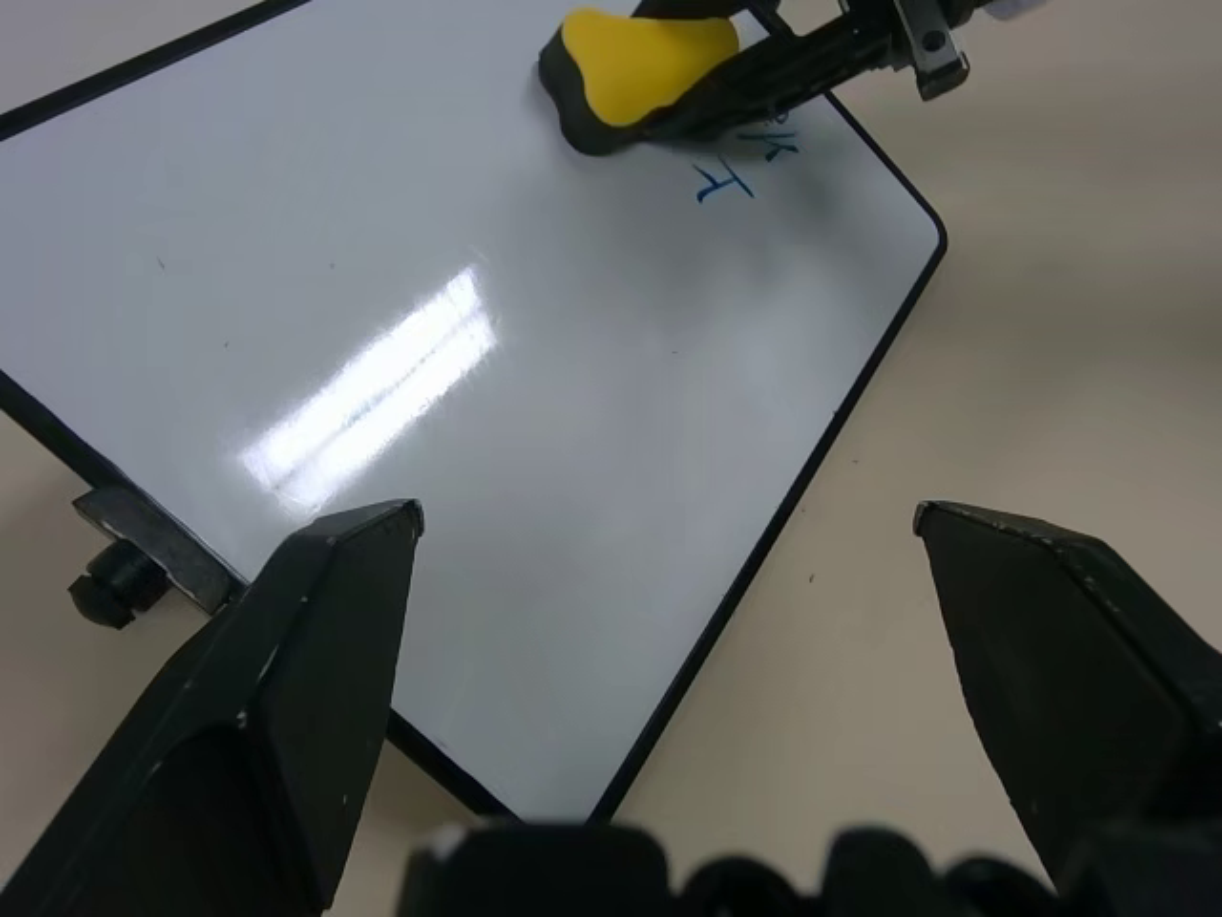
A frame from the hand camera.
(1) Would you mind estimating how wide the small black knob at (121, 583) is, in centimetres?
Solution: roughly 1.5 cm
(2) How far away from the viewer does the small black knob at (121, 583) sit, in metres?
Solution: Maybe 0.138 m.
